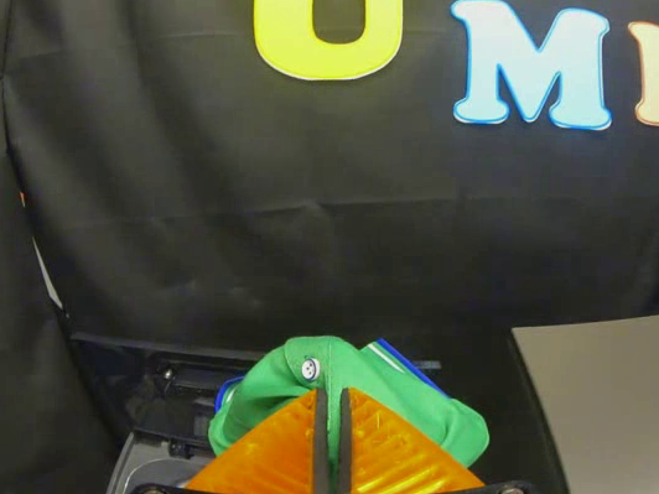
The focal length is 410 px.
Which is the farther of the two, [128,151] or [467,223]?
[467,223]

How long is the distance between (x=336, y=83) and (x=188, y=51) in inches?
11.40

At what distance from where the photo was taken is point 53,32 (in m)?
0.514

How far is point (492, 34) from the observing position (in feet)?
2.164

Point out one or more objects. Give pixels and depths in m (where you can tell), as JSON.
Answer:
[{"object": "washing machine", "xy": [148, 473], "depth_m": 0.411}, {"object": "grey flat panel", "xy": [655, 417], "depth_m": 0.240}, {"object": "green garment", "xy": [340, 380]}]

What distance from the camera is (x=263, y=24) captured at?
24.97 inches

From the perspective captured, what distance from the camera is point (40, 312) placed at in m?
0.660

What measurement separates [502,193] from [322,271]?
1.434ft

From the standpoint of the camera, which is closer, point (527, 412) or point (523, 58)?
point (527, 412)

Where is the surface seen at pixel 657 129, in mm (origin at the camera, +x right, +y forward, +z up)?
(807, 715, 319)

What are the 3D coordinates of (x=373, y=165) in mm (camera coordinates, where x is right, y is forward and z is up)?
(87, 791, 186)

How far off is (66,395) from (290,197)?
71.2cm

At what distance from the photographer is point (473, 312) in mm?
952

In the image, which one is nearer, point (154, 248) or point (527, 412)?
point (527, 412)

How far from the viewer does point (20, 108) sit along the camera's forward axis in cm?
55.2

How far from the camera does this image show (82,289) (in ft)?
2.435

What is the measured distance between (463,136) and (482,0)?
13.33 inches

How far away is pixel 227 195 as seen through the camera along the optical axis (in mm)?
771
